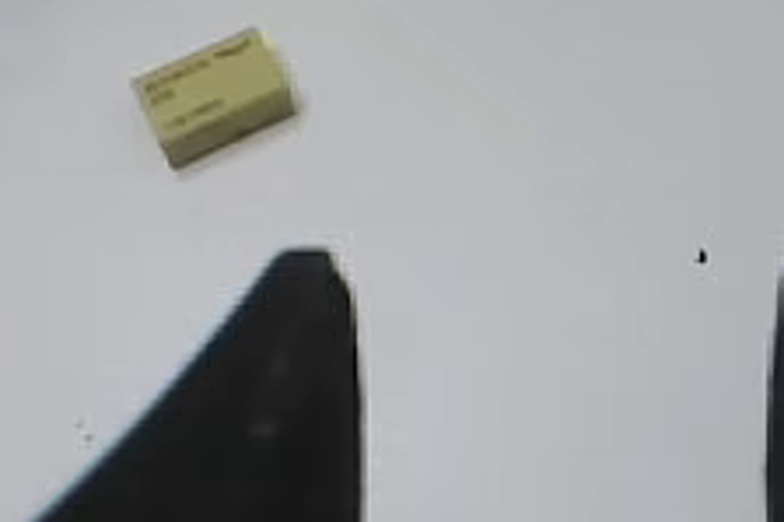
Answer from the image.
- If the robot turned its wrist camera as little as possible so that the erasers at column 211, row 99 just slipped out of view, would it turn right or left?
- Right.
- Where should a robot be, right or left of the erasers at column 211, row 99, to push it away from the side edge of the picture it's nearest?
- Left.
